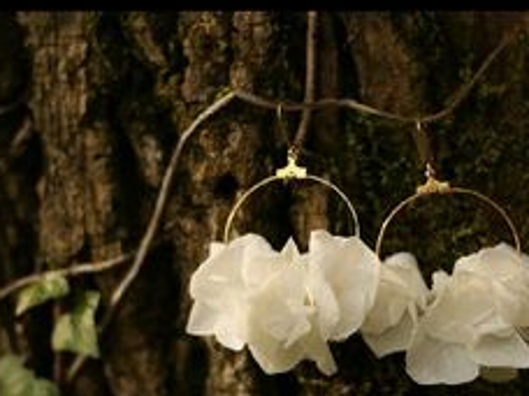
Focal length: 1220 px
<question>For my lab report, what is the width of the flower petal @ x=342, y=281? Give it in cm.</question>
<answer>1.6 cm.</answer>
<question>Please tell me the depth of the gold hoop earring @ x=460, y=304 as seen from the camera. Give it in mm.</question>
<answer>288 mm.</answer>
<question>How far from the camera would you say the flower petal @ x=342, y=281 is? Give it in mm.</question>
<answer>283 mm.</answer>
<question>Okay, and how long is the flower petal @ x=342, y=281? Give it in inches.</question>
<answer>0.9 in.</answer>
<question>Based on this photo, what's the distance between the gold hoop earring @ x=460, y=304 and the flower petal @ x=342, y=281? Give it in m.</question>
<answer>0.029 m.</answer>
